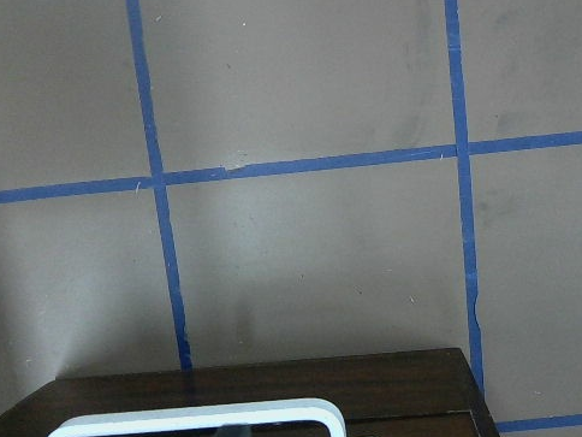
How far left or right of the fingertips is the handle at pixel (298, 408)? Answer in a sentence.
The left/right gap between the gripper fingers and the handle at pixel (298, 408) measures 5.5 centimeters left.
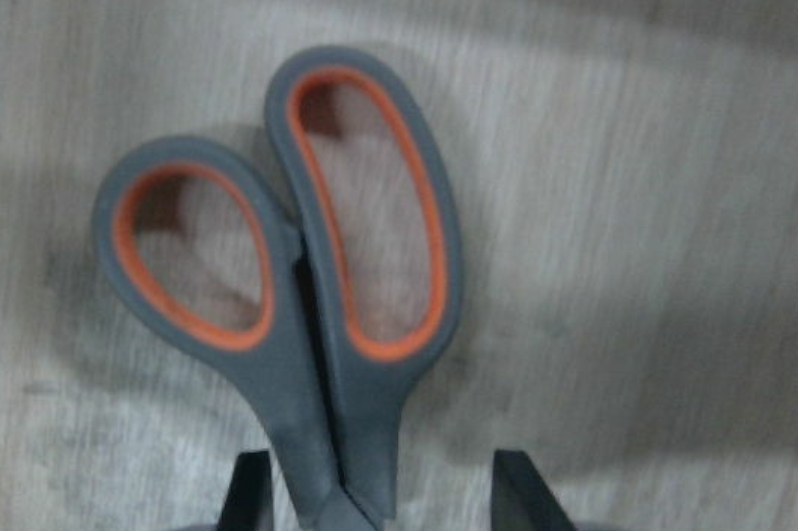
How far left or right of the fingertips is the scissors at pixel (325, 385)? Answer in a sentence.
The left/right gap between the gripper fingers and the scissors at pixel (325, 385) measures 1.4 centimeters left.
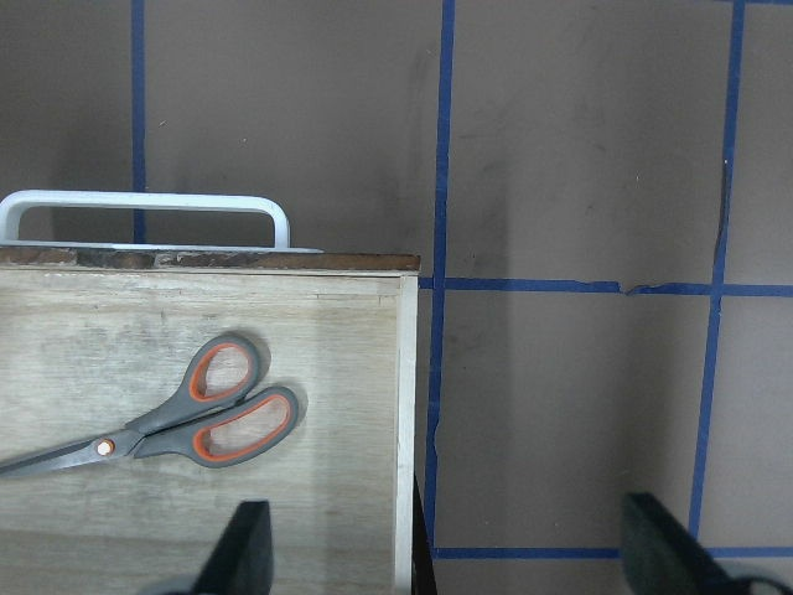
How far left or right of the fingertips is the scissors at pixel (182, 427)? Answer in a sentence.
The left/right gap between the gripper fingers and the scissors at pixel (182, 427) measures 14.8 centimeters left.
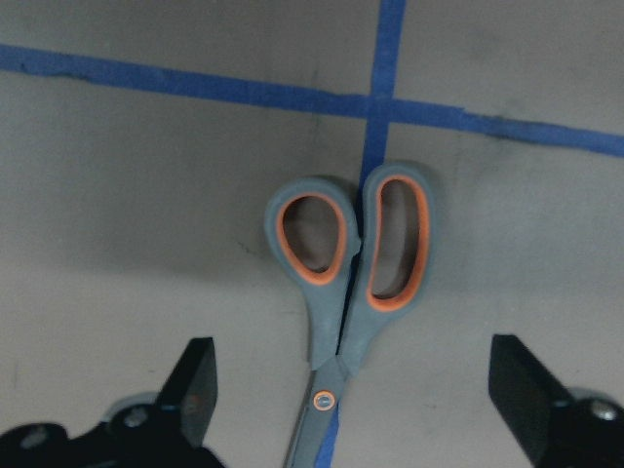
How far left or right of the fingertips is the handle at pixel (369, 312)? Answer in a sentence.
The left/right gap between the gripper fingers and the handle at pixel (369, 312) measures 1.0 centimeters right.
